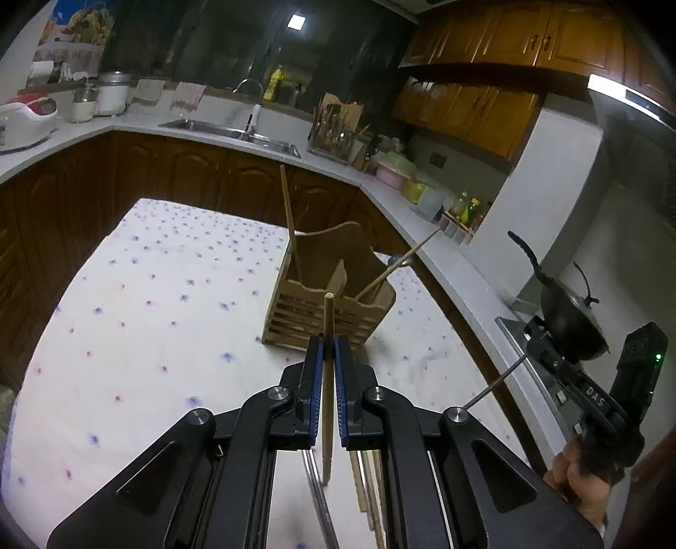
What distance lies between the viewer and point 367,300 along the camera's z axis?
374 millimetres

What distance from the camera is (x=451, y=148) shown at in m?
1.44

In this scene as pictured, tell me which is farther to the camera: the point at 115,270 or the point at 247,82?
the point at 247,82

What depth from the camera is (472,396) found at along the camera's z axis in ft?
1.34

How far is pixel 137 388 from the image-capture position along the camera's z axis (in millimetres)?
216

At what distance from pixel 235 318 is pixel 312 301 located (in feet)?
0.44

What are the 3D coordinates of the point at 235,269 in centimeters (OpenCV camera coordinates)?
(-16.4, -1.4, 45.5)

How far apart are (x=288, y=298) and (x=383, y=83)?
2.03 m

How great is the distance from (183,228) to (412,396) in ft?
1.78

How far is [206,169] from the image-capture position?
3.714 ft

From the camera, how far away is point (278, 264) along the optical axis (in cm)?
51.9

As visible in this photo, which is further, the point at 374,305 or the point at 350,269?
the point at 350,269

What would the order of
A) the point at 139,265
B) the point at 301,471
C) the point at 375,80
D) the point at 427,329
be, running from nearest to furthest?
the point at 301,471 < the point at 139,265 < the point at 427,329 < the point at 375,80

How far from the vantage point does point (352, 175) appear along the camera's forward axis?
1455 millimetres

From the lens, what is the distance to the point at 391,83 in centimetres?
157.2

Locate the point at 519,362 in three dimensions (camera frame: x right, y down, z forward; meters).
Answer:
(0.188, 0.082, 0.192)

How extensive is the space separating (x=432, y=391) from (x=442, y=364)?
0.08 meters
